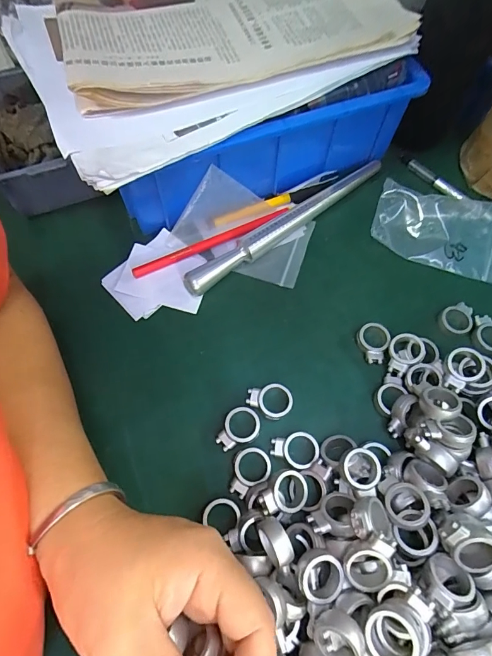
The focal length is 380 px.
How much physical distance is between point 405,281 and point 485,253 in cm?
8.0

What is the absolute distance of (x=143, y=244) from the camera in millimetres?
346

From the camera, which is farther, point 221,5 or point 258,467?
point 221,5

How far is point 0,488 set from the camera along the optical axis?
15.7 centimetres

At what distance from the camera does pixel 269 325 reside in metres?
0.316

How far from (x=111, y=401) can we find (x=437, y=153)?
0.404 meters

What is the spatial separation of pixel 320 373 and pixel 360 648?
16.4 centimetres

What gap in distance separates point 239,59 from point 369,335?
0.246 meters

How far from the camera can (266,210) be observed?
1.212ft

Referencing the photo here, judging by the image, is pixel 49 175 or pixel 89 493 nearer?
pixel 89 493

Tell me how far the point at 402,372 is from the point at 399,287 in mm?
83

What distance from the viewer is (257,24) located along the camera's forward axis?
32.2cm

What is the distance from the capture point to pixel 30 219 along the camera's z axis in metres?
0.371

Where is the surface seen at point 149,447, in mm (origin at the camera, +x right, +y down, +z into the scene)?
(-70, 88, 276)

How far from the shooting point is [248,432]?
0.900 ft

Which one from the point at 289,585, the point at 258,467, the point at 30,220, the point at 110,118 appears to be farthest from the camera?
the point at 30,220

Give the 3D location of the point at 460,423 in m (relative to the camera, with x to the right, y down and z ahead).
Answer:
(0.148, 0.066, 0.259)

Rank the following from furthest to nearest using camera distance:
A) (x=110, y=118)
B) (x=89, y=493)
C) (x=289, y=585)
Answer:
(x=110, y=118) → (x=289, y=585) → (x=89, y=493)

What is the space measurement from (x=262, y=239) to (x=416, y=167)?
7.57 inches

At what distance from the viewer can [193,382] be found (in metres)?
0.295

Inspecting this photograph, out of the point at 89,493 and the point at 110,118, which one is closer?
the point at 89,493

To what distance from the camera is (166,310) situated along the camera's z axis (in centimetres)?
32.6

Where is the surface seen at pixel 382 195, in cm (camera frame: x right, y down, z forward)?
(13.1, -12.7, 36.2)
